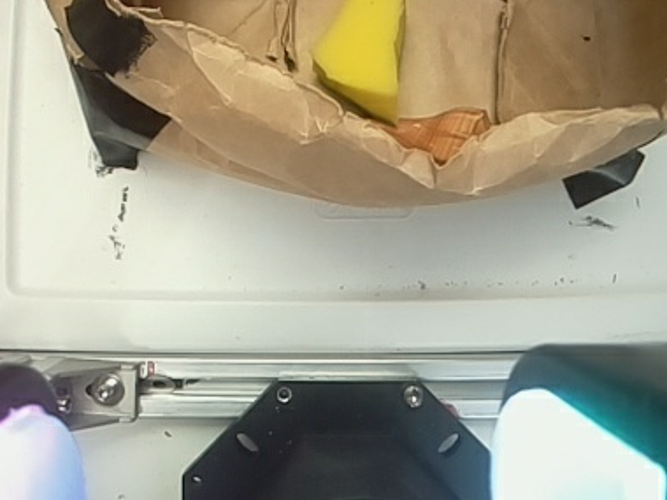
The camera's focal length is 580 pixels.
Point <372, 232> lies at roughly 29.5 cm from the camera.
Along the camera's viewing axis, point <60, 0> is 17.1 cm out.
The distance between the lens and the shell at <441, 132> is 27.1 cm.
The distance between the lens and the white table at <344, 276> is 29.3 cm.
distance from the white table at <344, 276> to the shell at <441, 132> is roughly 8.4 cm
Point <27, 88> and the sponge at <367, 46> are 17.7 cm apart.
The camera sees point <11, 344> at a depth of 27.9 cm.
